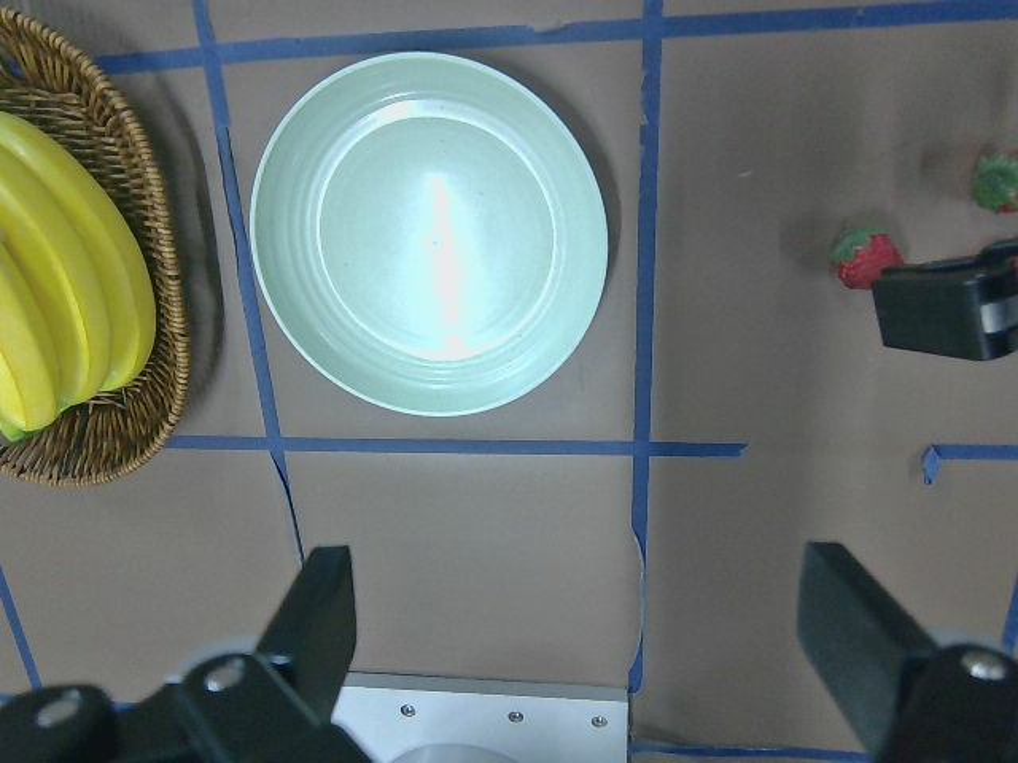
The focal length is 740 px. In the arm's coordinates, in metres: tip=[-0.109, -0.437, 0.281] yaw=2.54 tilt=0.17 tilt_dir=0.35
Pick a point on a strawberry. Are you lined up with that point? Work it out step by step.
Strawberry: pixel (861, 255)
Spot straight below the gripper: (601, 285)
Gap right in the picture ~ 0.131 m
Gap up in the picture ~ 0.019 m
Picture right, in the arm's axes = (cos(yaw), sin(yaw)) = (cos(2.54), sin(2.54)) = (-0.824, 0.566)
Picture up, in the arm's axes = (-sin(yaw), cos(yaw)) = (-0.566, -0.824)
Move = gap right * picture right + gap up * picture up = 0.131 * (-0.824, 0.566) + 0.019 * (-0.566, -0.824) = (-0.119, 0.058) m
New position = tip + move = (-0.109, -0.437) + (-0.119, 0.058) = (-0.228, -0.379) m
Length of the move = sqrt((-0.119)**2 + 0.058**2) = 0.132 m
Lined up (within 0.02 m)? 0.132 >= 0.02, so no
